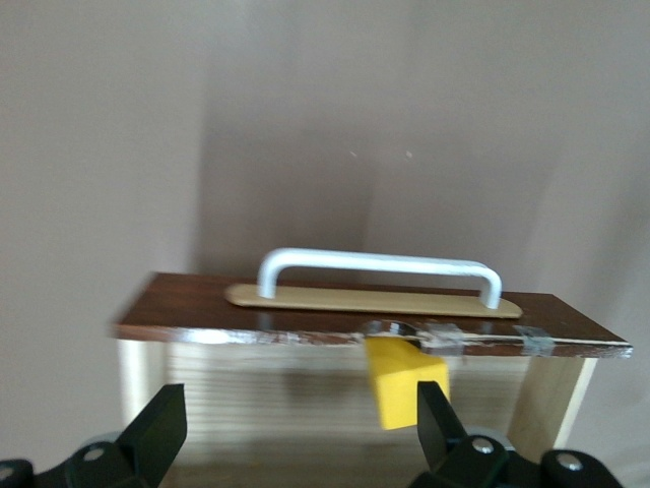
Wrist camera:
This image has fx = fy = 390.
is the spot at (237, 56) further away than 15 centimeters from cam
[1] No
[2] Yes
2
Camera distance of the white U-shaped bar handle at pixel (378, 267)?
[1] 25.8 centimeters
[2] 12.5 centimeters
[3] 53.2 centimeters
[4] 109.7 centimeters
1
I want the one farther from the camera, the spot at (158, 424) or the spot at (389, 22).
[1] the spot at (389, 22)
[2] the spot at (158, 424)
1
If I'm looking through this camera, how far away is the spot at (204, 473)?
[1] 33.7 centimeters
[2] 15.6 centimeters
1
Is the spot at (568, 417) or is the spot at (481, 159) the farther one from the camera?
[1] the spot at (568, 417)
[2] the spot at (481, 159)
2
